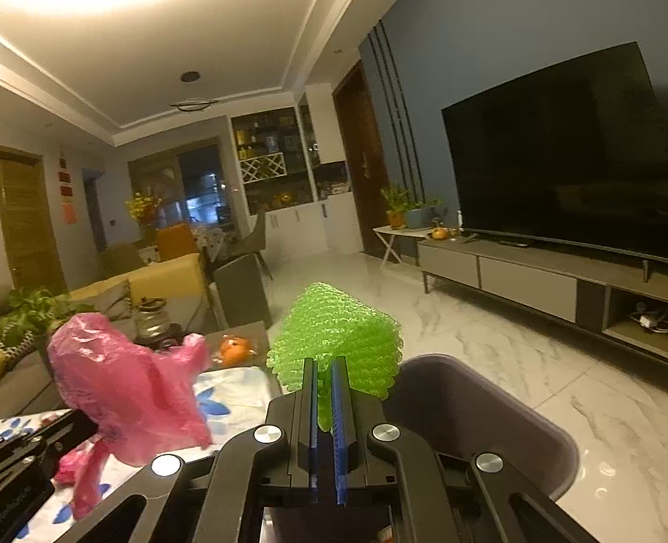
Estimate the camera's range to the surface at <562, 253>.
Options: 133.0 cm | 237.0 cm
133.0 cm
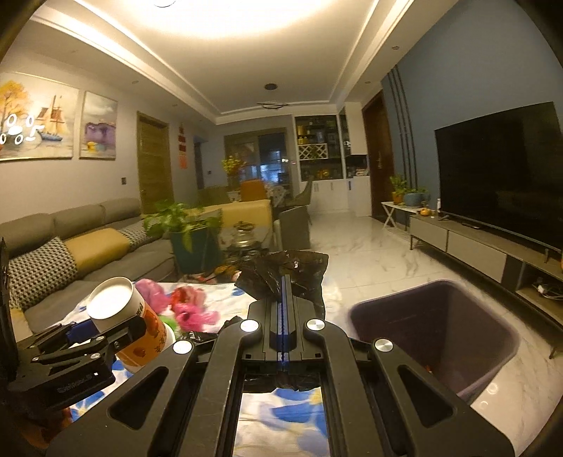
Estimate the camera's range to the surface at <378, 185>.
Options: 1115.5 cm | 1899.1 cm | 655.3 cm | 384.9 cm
384.9 cm
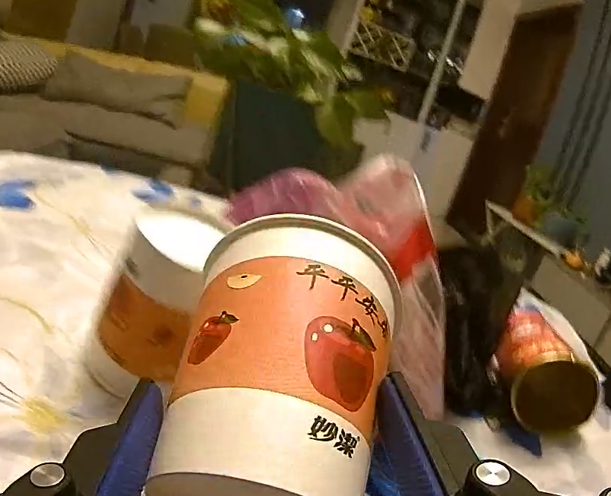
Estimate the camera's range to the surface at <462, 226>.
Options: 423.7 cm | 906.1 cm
423.7 cm
